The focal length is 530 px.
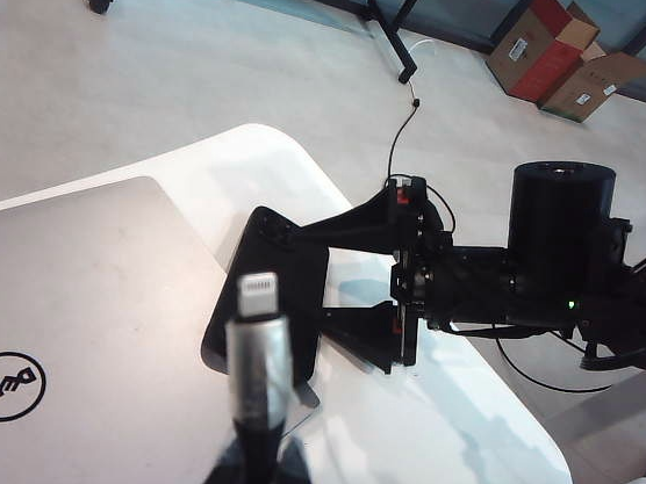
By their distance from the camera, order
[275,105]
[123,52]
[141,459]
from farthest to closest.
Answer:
[275,105], [123,52], [141,459]

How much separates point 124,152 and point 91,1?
629mm

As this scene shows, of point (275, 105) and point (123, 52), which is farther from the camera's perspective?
point (275, 105)

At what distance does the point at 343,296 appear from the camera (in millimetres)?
468

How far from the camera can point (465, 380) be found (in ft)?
1.551

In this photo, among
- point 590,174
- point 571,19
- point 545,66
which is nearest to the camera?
point 590,174

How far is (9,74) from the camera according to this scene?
1355mm

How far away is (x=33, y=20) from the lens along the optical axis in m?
1.522

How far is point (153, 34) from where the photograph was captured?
5.735 feet

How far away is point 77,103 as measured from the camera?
1.404 meters

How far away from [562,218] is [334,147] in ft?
5.044

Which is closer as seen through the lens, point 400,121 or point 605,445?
point 605,445

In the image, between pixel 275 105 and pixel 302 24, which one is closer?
pixel 275 105

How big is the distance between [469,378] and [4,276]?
37.6 cm

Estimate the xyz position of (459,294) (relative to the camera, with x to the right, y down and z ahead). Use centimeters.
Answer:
(9.3, 3.6, 36.2)

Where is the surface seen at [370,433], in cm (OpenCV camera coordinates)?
(3.5, 14.3, 39.5)

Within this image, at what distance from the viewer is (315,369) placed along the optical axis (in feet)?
1.334

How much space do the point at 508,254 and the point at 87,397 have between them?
0.932 ft

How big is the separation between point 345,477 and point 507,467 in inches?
6.07

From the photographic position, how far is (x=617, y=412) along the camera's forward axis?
1023 millimetres

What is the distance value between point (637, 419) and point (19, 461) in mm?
1816

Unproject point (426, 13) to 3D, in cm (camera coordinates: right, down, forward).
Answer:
(54.5, -120.2, 280.1)

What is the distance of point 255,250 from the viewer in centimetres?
42.8
